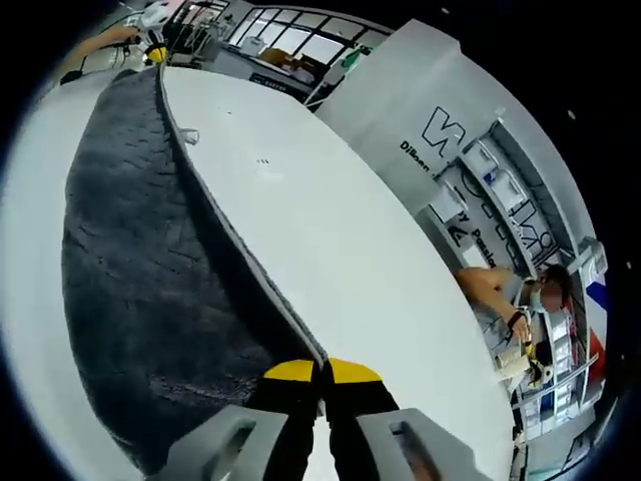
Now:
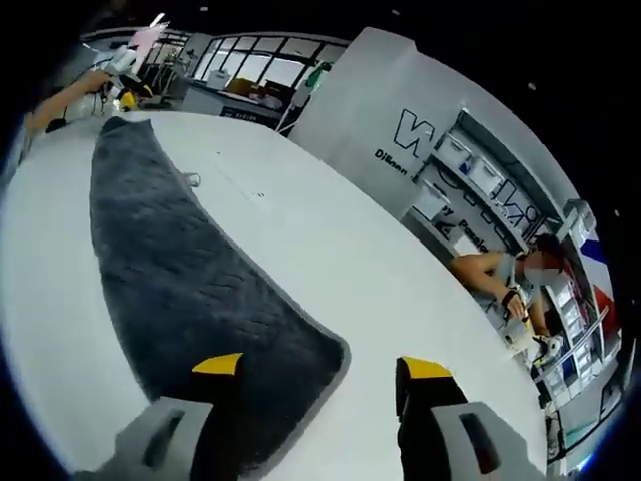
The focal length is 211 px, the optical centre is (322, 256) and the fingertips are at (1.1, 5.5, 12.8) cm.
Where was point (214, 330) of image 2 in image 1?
[158, 313]
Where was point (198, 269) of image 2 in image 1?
[162, 234]
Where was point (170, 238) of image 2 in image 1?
[141, 198]
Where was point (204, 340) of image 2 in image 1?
[146, 324]
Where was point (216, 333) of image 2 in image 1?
[160, 317]
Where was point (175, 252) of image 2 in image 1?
[142, 212]
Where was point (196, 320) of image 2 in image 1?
[139, 298]
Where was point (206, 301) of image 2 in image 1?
[158, 275]
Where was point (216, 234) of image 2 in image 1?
[196, 197]
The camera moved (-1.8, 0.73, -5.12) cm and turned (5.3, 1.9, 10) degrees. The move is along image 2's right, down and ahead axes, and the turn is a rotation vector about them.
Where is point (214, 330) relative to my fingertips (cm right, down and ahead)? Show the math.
Same point in image 1: (158, 313)
Lens distortion: too large to triangulate
Depth by eye ≈ 15.8 cm
Right of the camera ≈ -9.3 cm
Down from the camera ≈ 6.4 cm
Offset = (right, down, depth) - fingertips = (-9.3, 6.4, 15.8) - (1.1, 5.5, 12.8) = (-10.4, 0.9, 3.0) cm
Between the fingers? no
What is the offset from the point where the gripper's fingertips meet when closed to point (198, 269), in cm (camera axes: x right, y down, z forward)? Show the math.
Same point in image 1: (162, 234)
Lens distortion: too large to triangulate
Depth by eye ≈ 19.3 cm
Right of the camera ≈ -12.9 cm
Down from the camera ≈ 1.3 cm
Offset = (right, down, depth) - fingertips = (-12.9, 1.3, 19.3) - (1.1, 5.5, 12.8) = (-14.0, -4.2, 6.5) cm
Between the fingers? no
